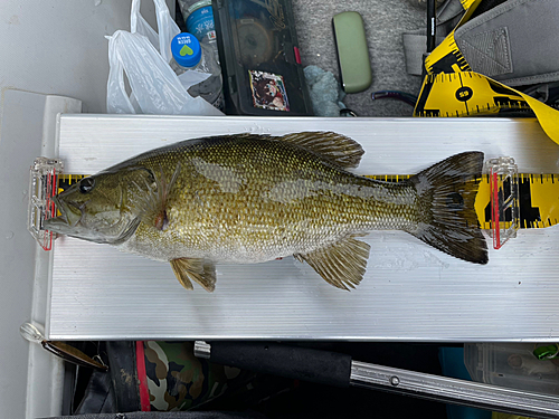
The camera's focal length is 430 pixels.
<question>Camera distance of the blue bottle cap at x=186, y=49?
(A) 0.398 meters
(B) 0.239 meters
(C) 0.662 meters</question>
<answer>(A)</answer>
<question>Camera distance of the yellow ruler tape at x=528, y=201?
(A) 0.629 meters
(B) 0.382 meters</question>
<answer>(B)</answer>
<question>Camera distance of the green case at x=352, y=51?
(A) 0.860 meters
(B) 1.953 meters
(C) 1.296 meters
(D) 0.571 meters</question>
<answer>(D)</answer>
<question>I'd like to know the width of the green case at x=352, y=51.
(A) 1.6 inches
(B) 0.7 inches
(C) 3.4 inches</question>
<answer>(A)</answer>
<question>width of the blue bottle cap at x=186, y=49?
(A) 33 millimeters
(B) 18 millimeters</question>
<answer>(A)</answer>
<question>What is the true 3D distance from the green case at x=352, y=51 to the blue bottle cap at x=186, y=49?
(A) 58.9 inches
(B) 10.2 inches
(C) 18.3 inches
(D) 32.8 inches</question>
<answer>(B)</answer>
